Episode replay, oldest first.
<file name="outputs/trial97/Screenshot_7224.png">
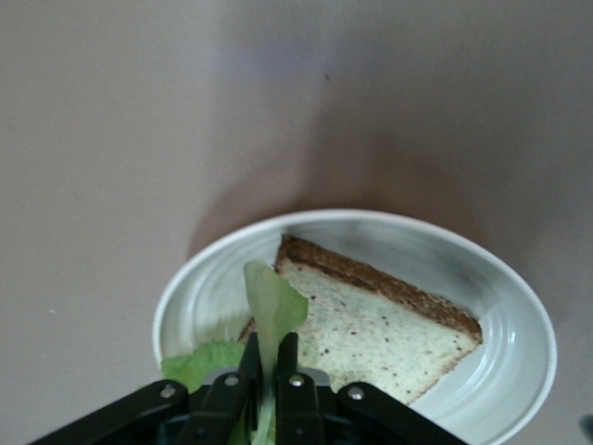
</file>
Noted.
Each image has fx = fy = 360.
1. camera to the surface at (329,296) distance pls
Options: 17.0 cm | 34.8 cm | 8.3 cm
17.0 cm
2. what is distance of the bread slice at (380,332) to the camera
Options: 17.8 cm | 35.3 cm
17.8 cm
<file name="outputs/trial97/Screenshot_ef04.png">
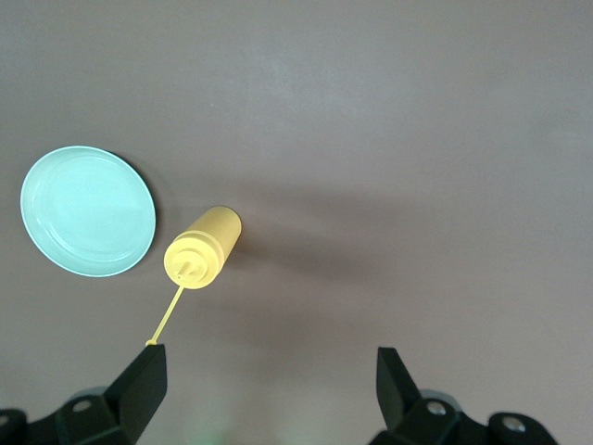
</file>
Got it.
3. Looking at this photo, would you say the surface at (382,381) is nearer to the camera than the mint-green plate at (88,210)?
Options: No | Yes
Yes
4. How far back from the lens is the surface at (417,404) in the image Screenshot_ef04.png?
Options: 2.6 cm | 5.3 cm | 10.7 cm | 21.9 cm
10.7 cm
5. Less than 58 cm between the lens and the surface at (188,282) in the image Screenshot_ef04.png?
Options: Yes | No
Yes
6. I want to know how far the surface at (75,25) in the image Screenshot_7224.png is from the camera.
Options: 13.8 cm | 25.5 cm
13.8 cm
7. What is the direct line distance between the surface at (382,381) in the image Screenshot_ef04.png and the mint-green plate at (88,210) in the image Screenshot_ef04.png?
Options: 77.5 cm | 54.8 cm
54.8 cm
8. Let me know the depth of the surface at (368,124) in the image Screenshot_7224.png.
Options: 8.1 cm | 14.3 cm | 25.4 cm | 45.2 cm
14.3 cm
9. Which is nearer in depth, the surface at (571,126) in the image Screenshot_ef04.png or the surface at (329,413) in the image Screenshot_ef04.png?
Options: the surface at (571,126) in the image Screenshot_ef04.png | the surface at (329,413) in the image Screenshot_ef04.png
the surface at (571,126) in the image Screenshot_ef04.png
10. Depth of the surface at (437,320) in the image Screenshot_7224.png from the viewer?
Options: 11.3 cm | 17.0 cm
17.0 cm
